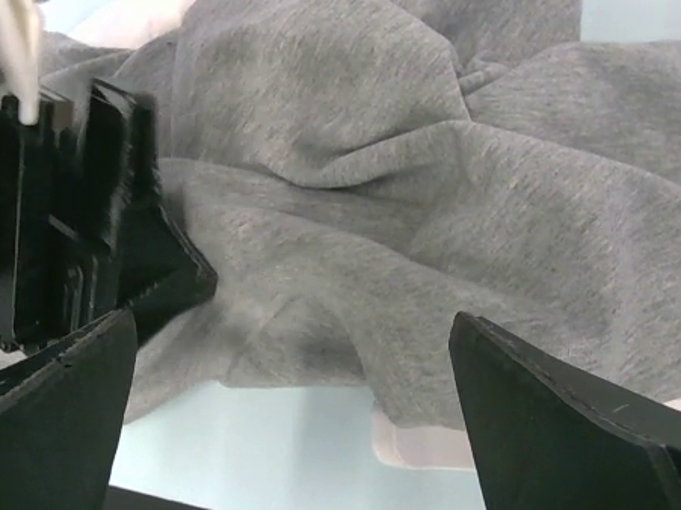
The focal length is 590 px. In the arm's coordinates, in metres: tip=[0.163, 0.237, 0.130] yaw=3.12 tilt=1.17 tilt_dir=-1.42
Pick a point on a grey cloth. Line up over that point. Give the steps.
Grey cloth: at (400, 150)
Going straight down, the gripper lands at: (366, 355)
Gap right in the picture ~ 0.017 m
Gap up in the picture ~ 0.072 m
Picture right, in the arm's axes = (cos(yaw), sin(yaw)) = (cos(3.12), sin(3.12)) = (-1.000, 0.022)
Picture up, in the arm's axes = (-sin(yaw), cos(yaw)) = (-0.022, -1.000)
Move = gap right * picture right + gap up * picture up = 0.017 * (-1.000, 0.022) + 0.072 * (-0.022, -1.000) = (-0.019, -0.072) m
New position = tip + move = (0.163, 0.237) + (-0.019, -0.072) = (0.144, 0.165) m
Length of the move = sqrt((-0.019)**2 + (-0.072)**2) = 0.074 m
Lined up before moving (within 0.02 m)? 0.074 >= 0.02, so no
